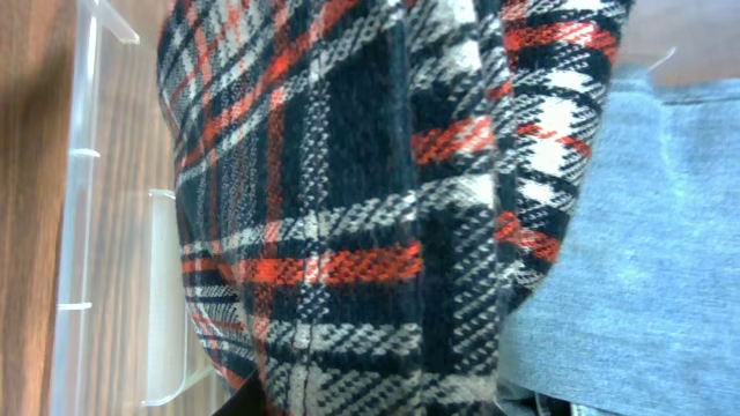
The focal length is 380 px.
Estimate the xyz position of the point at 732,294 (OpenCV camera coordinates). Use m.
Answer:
(0.196, 0.047, 0.200)

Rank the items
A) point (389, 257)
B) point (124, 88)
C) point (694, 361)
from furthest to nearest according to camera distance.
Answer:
point (124, 88)
point (694, 361)
point (389, 257)

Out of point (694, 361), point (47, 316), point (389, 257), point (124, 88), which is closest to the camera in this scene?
point (389, 257)

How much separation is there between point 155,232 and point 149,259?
0.057 ft

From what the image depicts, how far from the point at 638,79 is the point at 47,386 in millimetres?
390

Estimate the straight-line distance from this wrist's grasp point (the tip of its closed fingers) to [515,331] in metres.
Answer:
0.14

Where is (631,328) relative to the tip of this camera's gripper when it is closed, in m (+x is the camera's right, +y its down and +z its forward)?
(0.142, 0.030, 0.103)

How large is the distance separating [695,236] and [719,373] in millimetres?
71

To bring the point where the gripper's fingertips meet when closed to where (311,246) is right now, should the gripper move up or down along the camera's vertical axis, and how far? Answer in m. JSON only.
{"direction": "up", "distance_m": 0.028}

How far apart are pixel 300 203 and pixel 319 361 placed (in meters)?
0.03

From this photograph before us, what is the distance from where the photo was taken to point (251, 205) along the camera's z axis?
7.1 cm

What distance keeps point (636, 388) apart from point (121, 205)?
317 millimetres

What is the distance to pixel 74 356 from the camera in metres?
0.23

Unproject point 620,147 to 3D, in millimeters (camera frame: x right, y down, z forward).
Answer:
(139, -33, 203)

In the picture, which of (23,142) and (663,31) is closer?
(663,31)

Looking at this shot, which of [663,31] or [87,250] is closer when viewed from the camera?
[663,31]

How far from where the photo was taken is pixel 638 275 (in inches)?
7.90

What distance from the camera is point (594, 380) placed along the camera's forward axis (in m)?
0.19

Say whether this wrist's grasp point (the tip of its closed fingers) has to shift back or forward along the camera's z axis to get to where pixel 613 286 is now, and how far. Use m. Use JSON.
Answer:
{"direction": "forward", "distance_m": 0.106}

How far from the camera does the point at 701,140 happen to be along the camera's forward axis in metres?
0.21

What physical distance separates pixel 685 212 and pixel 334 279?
23.4 cm

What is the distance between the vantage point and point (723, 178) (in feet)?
0.68

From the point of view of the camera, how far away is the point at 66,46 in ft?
0.82

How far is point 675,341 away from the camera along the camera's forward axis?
0.20m

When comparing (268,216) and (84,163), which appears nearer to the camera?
(268,216)

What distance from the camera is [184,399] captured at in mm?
234

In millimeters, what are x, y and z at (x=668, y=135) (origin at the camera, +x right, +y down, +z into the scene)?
(171, -40, 210)
